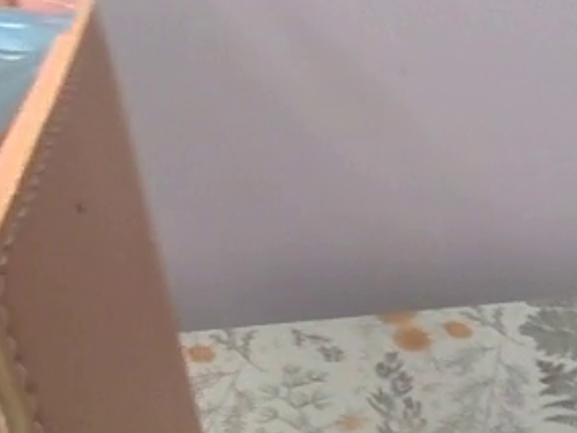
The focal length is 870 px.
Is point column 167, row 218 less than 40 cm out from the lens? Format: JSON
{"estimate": false}
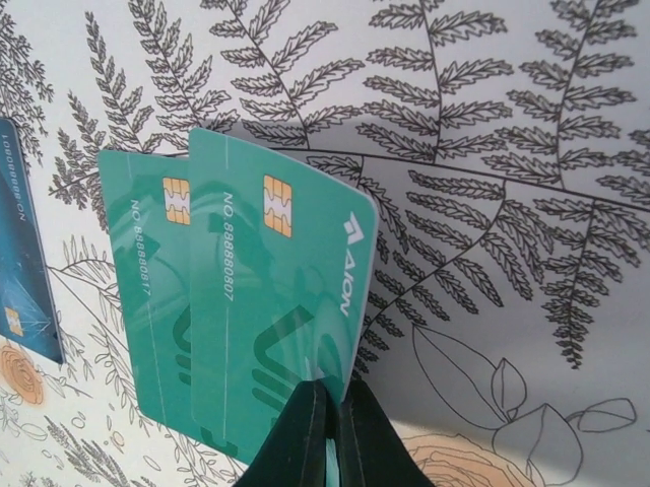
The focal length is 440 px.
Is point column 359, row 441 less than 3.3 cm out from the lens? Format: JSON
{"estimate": false}
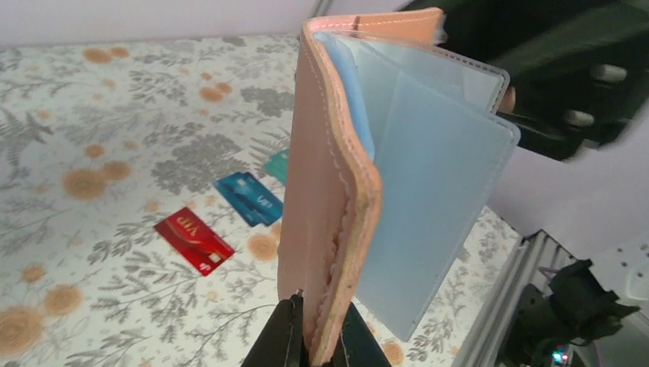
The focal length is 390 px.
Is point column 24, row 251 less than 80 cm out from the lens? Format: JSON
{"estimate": true}
